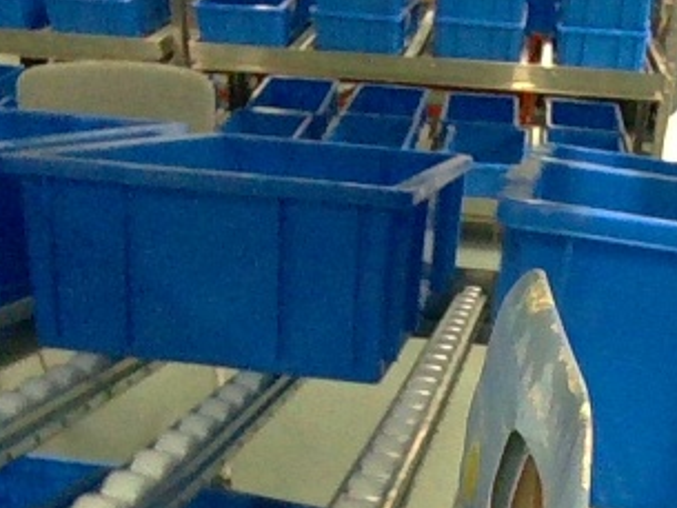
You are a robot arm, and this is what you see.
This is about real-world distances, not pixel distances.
**Question:** Report the point-to-point distance between the spot at (165, 442) and the spot at (134, 360).
**Answer:** Around 217 millimeters, point to point.

**Question:** Report the depth value at the spot at (220, 391).
**Answer:** Approximately 735 millimeters.

**Question:** what is distance of the spot at (611, 338) to the camera
**Answer:** 430 millimeters from the camera.

**Question:** Find the distance between the spot at (165, 442) and the camera.
**Answer:** Somewhere near 632 millimeters.

**Question:** the spot at (387, 209) vs the spot at (16, 273), which is further away
**Answer:** That's the spot at (16, 273).

**Question:** What's the length of the vector from the spot at (611, 338) to the spot at (387, 209)?
**Answer:** Around 298 millimeters, point to point.

